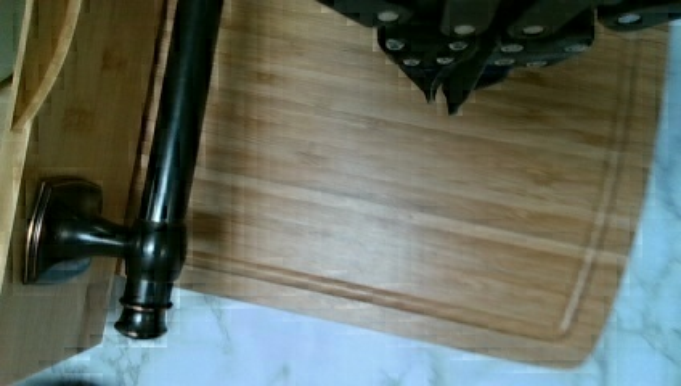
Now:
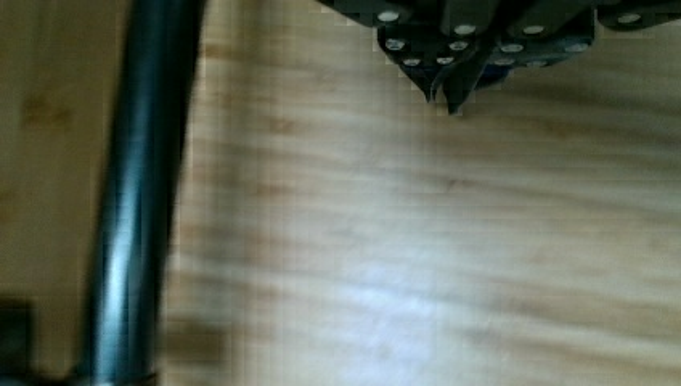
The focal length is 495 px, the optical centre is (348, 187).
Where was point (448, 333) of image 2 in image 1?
[370, 221]
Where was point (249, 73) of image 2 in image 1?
[244, 41]
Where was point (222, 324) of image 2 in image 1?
[220, 213]
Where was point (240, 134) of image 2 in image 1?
[236, 84]
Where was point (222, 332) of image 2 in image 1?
[221, 218]
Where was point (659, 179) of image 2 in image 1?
[507, 126]
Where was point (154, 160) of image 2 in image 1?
[191, 94]
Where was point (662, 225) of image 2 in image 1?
[506, 156]
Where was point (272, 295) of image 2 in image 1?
[255, 194]
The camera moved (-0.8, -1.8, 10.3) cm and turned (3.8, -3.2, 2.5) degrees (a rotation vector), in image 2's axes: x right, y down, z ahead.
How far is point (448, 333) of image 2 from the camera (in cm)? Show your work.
Match in image 1: (370, 221)
Lens distortion: small
Corrected for the turn = (370, 221) rotated by (-3.8, 3.2, -2.5) degrees = (400, 253)
Shift in y = 253 - 333 = -80 px
Pixels from centre = 253 - 187 = 66 px
Depth = (focal length * move down - pixels from centre * move ahead) / shift = (495 * (-1.8) - 66 * 10.3) / (-80) = (-891 - 679.8) / (-80) = -1570.8 / (-80) = 19.6 cm
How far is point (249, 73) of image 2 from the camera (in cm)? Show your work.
Match in image 1: (244, 41)
Lens distortion: small
Corrected for the turn = (244, 41) rotated by (-3.8, 3.2, -2.5) degrees = (269, 81)
Shift in x = 269 - 249 = 20 px
Pixels from centre = 269 - 348 = -79 px
Depth = (focal length * move right - pixels from centre * move ahead) / shift = (495 * (-0.8) - (-79) * 10.3) / 20 = (-396 - (-813.7)) / 20 = 417.7 / 20 = 20.9 cm
